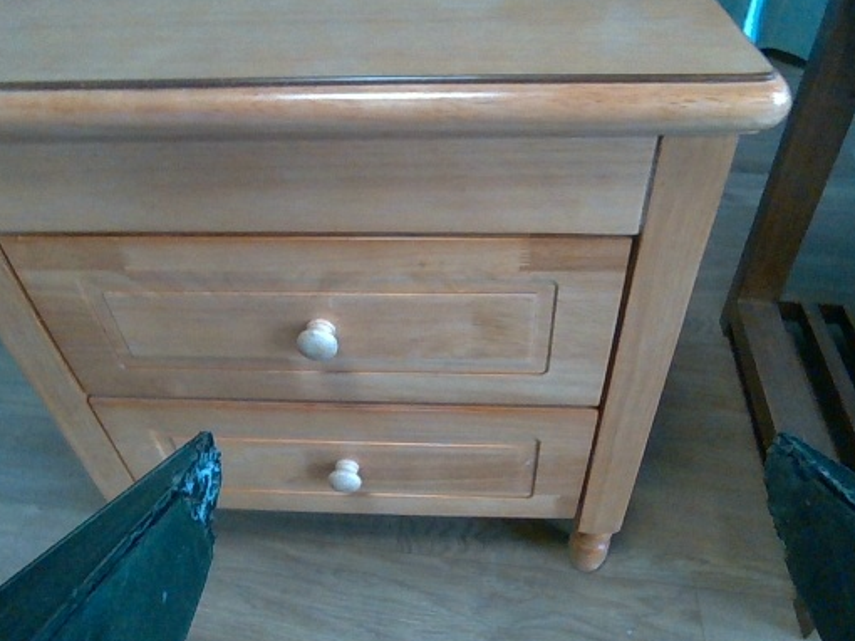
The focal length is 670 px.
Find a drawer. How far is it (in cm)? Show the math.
Location: (485, 319)
Opposite edges: (42, 318), (613, 322)
Apparent size = √((613 − 42)² + (322 − 318)²) = 571 px
Physical size ≈ 36.2 cm
Distance from the camera = focal length × physical size / apparent size = 670 × 36.2 / 571 = 42.5 cm
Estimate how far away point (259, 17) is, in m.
0.38
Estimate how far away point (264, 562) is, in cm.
63.5
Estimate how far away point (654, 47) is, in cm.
32.5
